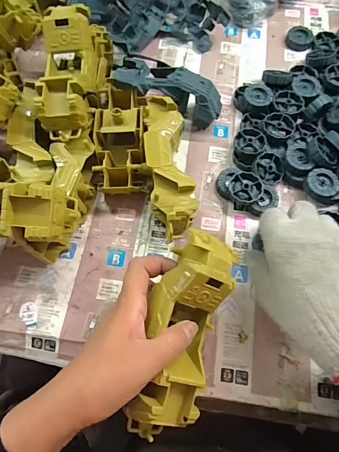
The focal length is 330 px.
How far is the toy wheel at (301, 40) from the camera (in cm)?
49.2
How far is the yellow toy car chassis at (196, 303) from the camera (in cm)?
28.8
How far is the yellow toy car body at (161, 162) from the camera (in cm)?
39.2
